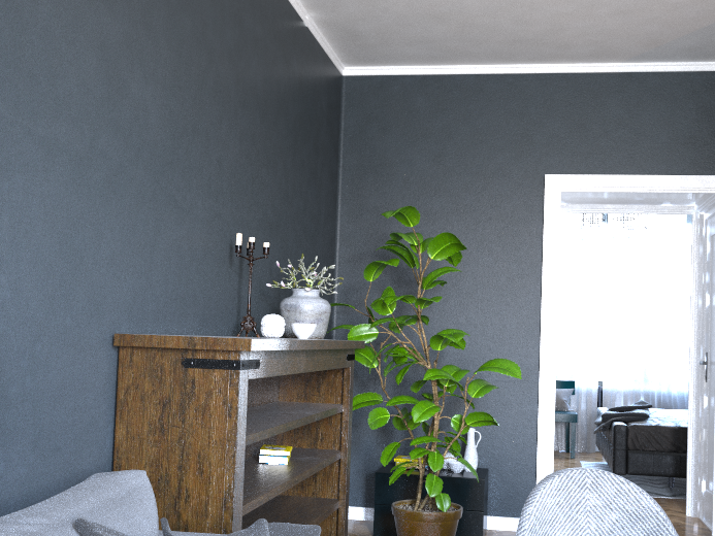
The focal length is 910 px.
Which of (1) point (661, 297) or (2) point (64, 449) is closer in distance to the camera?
(2) point (64, 449)

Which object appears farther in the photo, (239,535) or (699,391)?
(699,391)

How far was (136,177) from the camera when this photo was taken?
10.1 feet

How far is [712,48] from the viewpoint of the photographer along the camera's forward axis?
5497 mm

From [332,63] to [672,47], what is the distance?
6.87ft

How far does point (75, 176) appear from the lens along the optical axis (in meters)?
2.68

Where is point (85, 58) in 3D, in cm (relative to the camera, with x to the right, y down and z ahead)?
(-80, -62, 273)

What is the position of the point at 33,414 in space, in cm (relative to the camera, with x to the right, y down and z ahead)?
(-87, 40, 248)

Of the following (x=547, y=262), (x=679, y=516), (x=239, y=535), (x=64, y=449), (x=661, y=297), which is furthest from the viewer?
(x=661, y=297)

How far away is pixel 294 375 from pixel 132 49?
2.11m

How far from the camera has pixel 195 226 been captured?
362cm

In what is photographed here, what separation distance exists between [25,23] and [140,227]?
877 mm

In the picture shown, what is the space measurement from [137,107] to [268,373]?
100cm

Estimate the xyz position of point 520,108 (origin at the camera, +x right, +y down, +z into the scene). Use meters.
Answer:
(1.06, -1.04, 5.97)

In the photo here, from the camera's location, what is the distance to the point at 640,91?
5.83 metres

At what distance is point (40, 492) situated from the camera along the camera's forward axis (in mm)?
2519

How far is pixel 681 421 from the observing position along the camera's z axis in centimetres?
755

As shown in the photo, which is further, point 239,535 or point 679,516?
point 679,516

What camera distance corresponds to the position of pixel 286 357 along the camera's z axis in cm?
338

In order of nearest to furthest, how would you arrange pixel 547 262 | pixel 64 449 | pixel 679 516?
1. pixel 64 449
2. pixel 547 262
3. pixel 679 516

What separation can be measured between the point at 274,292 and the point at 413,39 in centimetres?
189

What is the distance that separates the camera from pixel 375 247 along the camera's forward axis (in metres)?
6.08

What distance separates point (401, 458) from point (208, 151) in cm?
265
